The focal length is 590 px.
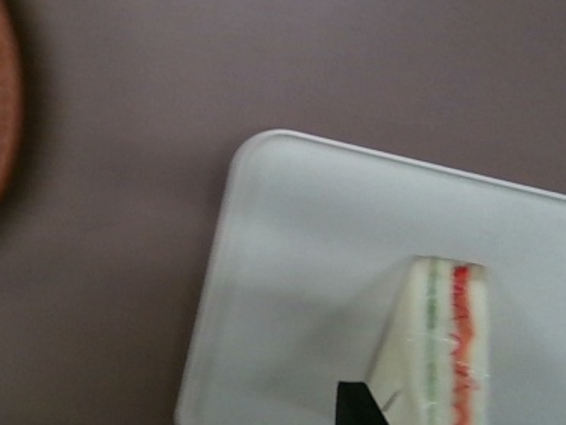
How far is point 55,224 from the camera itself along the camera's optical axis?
430 millimetres

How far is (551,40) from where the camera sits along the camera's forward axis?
396mm

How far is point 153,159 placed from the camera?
417 mm

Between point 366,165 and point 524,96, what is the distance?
0.110m

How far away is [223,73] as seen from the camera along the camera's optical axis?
402mm

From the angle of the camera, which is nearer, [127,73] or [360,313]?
[127,73]

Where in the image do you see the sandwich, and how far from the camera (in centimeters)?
(448,357), 38.8 centimeters

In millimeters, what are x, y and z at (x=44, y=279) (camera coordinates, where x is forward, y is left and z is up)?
(441, 186, -52)

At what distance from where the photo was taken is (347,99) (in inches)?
16.00

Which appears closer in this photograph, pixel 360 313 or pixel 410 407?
pixel 410 407

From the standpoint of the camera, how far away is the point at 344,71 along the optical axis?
0.402 meters

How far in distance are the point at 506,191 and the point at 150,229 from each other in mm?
251

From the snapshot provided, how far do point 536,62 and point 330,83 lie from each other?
13.2 centimetres

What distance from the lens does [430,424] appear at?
369 millimetres

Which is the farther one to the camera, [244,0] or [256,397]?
[256,397]

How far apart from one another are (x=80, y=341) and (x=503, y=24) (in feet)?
1.247

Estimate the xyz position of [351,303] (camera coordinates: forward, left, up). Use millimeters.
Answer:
(441, -49, -66)

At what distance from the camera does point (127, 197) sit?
0.424 meters
